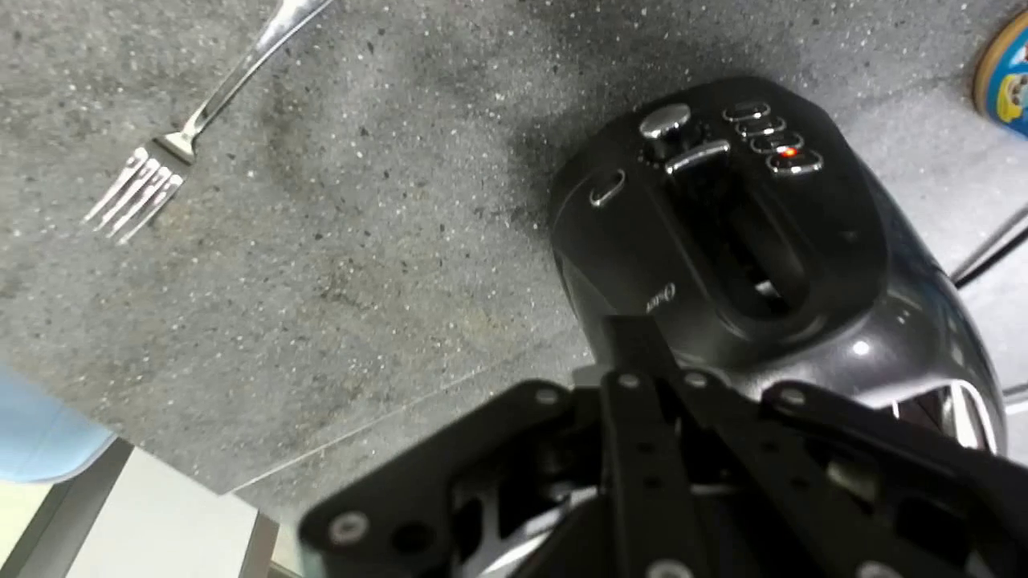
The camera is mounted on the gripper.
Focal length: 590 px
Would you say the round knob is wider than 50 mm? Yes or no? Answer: No.
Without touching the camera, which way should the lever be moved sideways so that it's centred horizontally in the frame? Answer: left
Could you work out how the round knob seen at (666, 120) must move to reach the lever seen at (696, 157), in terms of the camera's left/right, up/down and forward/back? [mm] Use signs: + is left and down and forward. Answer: -12, +19, -7
